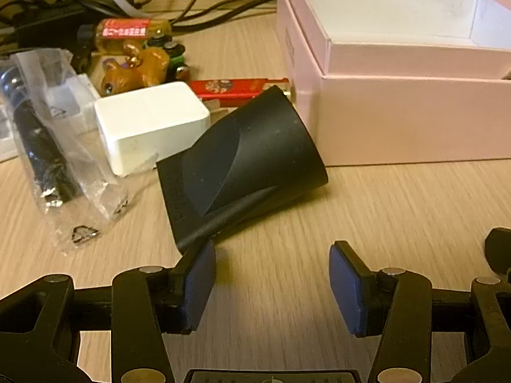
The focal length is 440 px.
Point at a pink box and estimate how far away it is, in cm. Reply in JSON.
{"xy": [400, 58], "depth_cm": 19.2}
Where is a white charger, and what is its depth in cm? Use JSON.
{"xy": [147, 124], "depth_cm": 21.0}
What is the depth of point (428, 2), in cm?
36.2
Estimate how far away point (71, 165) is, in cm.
19.0
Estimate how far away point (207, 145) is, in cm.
18.6
